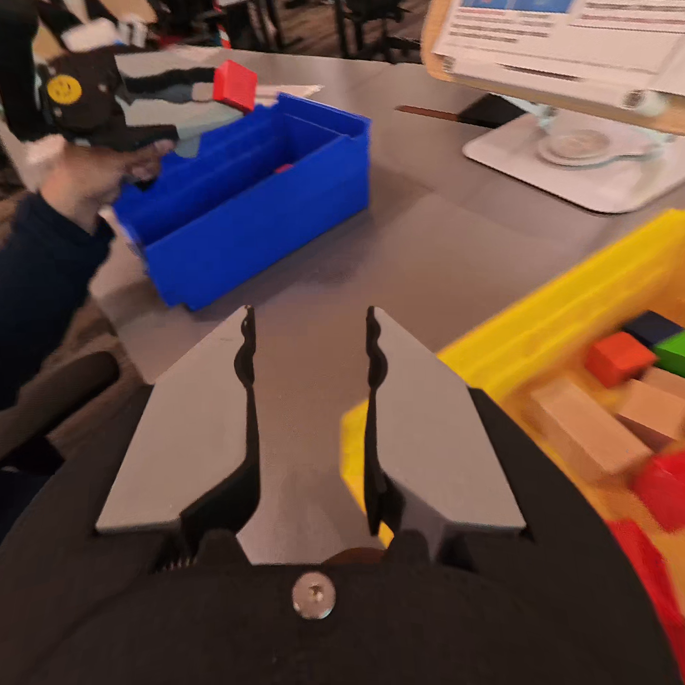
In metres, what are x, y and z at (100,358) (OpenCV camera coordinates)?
(-0.342, 0.022, 0.488)

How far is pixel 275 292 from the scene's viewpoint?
415 millimetres

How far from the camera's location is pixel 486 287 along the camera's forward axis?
366 mm

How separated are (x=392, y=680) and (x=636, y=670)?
0.032 meters

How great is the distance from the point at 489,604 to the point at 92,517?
0.207 feet

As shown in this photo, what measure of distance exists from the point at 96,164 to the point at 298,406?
0.966 ft

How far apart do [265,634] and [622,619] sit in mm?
49

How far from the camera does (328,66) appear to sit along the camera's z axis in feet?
2.857

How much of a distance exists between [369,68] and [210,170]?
52.0cm

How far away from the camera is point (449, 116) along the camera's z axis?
0.599m

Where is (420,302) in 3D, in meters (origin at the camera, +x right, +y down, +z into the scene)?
(0.075, -0.040, 0.368)

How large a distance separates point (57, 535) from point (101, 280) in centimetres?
54.1

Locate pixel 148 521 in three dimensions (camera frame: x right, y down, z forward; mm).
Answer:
(-33, 30, 60)

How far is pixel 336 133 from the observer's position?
1.506ft

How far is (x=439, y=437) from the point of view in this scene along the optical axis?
81 mm

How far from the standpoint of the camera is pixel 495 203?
442 millimetres

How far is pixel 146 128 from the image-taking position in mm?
300

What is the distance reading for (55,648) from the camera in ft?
0.137
